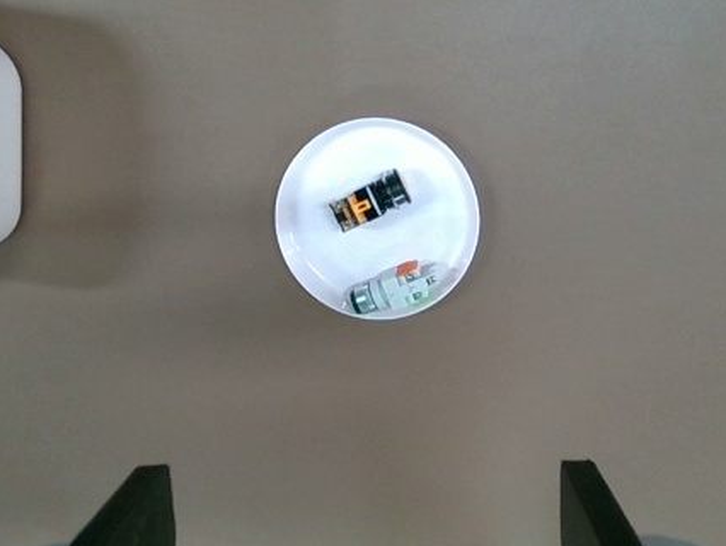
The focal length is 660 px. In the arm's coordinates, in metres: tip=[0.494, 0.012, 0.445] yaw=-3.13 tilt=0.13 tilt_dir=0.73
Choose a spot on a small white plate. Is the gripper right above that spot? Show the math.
Small white plate: pixel (437, 227)
Spot straight below the gripper: (439, 203)
Offset right in the picture ≈ -0.002 m
Offset up in the picture ≈ -0.022 m
Picture right, in the arm's axes = (cos(yaw), sin(yaw)) = (cos(-3.13), sin(-3.13)) = (-1.000, -0.012)
Picture up, in the arm's axes = (-sin(yaw), cos(yaw)) = (0.012, -1.000)
Move = offset right × picture right + offset up × picture up = -0.002 × (-1.000, -0.012) + (-0.022) × (0.012, -1.000) = (0.002, 0.022) m
Goal = tip + move = (0.494, 0.012) + (0.002, 0.022) = (0.496, 0.034) m
Distance to move = √(0.002² + 0.022²) = 0.022 m
Lined up (within 0.02 m)? 0.022 ≥ 0.02, so no
